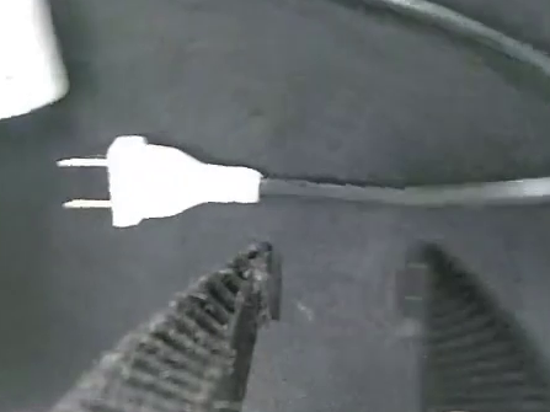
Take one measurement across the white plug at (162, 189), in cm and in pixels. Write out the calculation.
True size ~ 2.2 cm
Edge pixels: (154, 145), (167, 215)
Size in pixels = sqrt((167 - 154)**2 + (215 - 145)**2) = 71 px
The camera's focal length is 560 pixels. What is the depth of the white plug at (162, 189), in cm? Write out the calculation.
Distance from the camera = focal length * true size / size in pixels = 560 * 2.2 / 71 = 17.4 cm
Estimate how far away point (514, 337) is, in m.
0.095
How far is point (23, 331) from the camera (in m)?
0.190
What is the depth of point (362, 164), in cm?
16.2
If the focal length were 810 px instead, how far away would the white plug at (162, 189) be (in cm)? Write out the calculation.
Distance from the camera = focal length * true size / size in pixels = 810 * 2.2 / 71 = 25.1 cm
